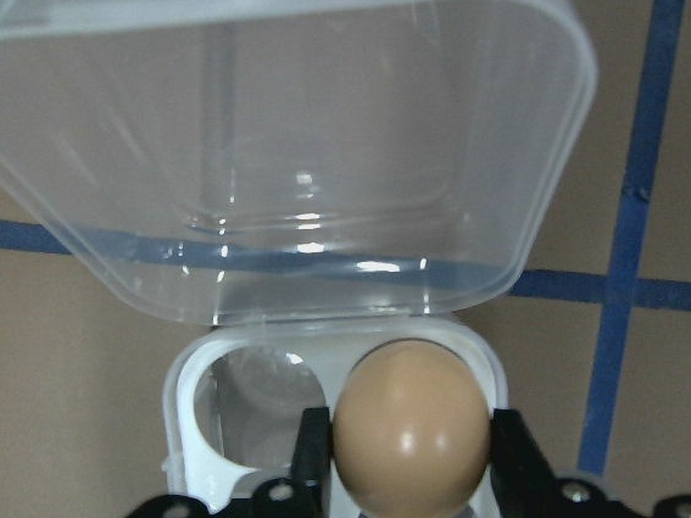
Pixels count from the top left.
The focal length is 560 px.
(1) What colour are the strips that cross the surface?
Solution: The strips are blue.
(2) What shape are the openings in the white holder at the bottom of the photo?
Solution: Round or oval
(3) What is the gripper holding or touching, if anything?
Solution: The gripper's fingers are around a brown egg.
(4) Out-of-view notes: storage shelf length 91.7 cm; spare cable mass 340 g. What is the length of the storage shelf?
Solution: 91.7 cm
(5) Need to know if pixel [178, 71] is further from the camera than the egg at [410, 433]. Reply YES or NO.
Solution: YES
